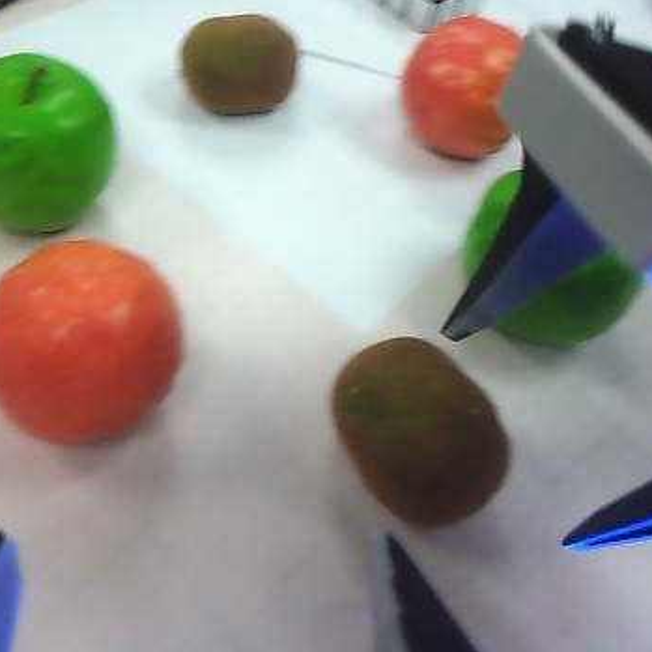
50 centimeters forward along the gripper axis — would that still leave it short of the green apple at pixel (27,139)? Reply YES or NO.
NO.
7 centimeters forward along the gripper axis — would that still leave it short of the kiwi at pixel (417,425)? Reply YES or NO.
YES.
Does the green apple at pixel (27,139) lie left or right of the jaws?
Left.
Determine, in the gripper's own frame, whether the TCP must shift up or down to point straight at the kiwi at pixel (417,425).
Down.
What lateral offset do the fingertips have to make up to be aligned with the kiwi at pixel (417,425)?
Right by 5.9 centimeters.
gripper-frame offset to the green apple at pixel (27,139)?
Left by 9.9 centimeters, down by 7.1 centimeters, forward by 26.6 centimeters.
